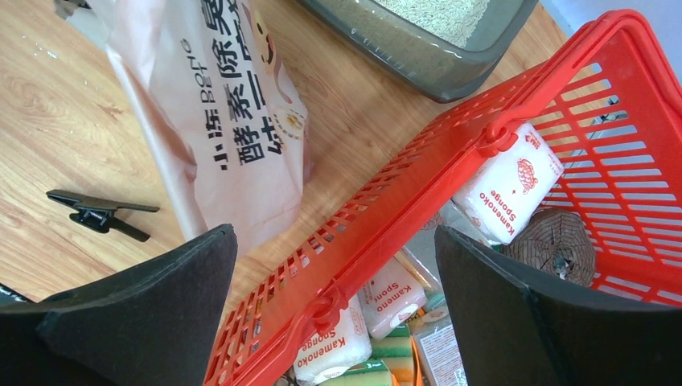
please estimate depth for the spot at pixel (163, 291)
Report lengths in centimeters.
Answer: approx. 8.6 cm
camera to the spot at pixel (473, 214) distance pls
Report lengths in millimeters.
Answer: approx. 340 mm
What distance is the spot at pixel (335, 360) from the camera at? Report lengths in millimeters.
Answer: approx. 281 mm
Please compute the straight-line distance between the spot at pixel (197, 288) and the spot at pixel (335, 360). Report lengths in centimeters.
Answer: approx. 21.1 cm
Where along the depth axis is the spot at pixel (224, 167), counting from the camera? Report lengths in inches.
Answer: approx. 8.1 in
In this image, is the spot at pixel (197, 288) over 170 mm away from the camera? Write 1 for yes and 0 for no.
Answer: 0
